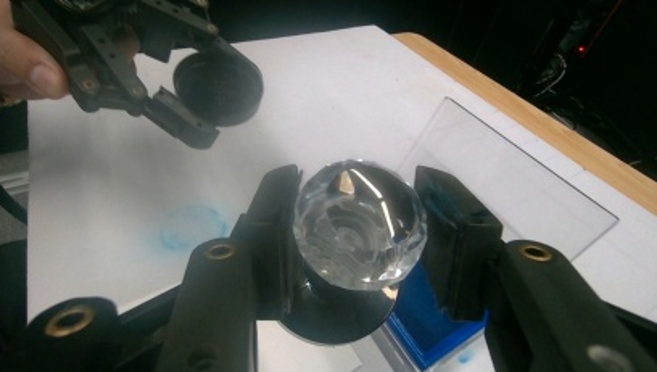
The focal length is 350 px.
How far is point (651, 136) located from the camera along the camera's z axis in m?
1.449

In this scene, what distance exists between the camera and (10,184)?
1.067 meters

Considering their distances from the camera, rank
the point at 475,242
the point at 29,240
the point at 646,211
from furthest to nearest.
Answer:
the point at 646,211, the point at 29,240, the point at 475,242

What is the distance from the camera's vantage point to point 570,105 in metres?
1.795

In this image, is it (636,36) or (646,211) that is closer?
(646,211)

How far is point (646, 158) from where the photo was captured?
1468 mm

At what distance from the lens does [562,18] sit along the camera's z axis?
1522 millimetres

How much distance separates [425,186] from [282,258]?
0.140 feet

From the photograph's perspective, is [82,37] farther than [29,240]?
No

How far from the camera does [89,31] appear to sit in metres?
0.186

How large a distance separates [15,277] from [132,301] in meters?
0.167

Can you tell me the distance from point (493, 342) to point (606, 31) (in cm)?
208.1

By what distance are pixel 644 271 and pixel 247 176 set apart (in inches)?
13.58

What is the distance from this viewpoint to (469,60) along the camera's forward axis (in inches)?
54.07

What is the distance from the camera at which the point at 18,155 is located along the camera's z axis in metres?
1.129

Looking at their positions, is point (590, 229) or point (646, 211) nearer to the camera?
point (590, 229)

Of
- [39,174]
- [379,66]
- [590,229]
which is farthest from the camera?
[379,66]

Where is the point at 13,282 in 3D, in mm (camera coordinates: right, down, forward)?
(-269, 83, 297)

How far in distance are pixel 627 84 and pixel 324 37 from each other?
64.80 inches

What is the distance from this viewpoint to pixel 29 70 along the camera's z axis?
7.00 inches

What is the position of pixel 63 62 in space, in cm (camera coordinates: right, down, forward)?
(-13.5, -6.3, 17.6)

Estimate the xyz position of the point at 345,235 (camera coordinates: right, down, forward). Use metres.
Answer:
(0.004, 0.012, 0.085)

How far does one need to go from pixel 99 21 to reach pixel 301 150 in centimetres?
19.3
